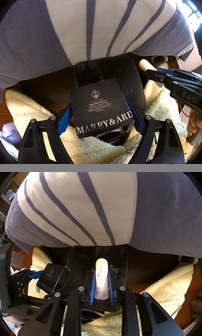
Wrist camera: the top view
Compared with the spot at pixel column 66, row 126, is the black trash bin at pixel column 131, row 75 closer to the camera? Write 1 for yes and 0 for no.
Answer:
0
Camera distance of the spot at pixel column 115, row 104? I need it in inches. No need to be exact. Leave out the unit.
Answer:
4
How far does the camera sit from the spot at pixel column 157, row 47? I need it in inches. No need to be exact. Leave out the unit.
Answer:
7
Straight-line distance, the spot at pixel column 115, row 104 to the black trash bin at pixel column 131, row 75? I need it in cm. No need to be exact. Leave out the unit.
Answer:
16
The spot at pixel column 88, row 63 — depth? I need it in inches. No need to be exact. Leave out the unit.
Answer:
8
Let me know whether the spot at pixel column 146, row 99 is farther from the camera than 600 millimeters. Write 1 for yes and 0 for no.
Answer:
0
